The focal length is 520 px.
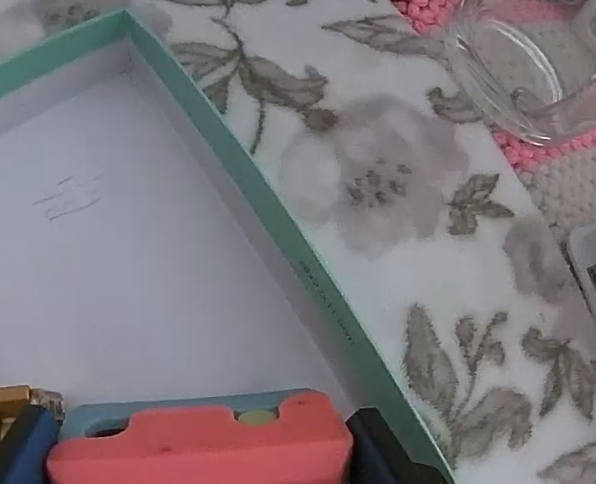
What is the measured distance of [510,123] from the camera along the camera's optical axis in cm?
21.1

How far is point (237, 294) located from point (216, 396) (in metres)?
0.032

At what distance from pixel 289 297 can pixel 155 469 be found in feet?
0.239

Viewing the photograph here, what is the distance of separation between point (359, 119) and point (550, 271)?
3.69 inches

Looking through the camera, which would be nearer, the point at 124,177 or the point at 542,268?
the point at 124,177

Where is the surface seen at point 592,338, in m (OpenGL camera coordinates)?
(0.119, -0.035, -0.179)

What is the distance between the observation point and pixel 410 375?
158mm

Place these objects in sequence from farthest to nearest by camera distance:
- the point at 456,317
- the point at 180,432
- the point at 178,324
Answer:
the point at 456,317 > the point at 178,324 > the point at 180,432

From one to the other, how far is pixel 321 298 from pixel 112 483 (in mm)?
74

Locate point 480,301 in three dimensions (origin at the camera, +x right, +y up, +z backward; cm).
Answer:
(6.5, -2.0, -17.3)

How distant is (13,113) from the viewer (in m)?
0.156

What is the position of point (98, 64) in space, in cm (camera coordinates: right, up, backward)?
(-6.7, 6.4, -16.4)

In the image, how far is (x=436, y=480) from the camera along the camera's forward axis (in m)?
0.088

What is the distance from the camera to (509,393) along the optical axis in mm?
163

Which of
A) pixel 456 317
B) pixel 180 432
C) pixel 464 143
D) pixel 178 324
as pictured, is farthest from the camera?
pixel 464 143

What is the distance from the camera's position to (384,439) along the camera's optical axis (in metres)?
0.101

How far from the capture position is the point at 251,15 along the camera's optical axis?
0.658 feet

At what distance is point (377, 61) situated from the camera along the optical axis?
203 mm

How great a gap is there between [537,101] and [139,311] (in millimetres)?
178

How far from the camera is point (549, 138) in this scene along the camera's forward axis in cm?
21.6

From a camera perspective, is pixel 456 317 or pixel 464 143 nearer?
pixel 456 317

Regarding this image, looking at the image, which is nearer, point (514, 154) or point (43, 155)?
point (43, 155)

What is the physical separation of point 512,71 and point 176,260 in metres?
0.169
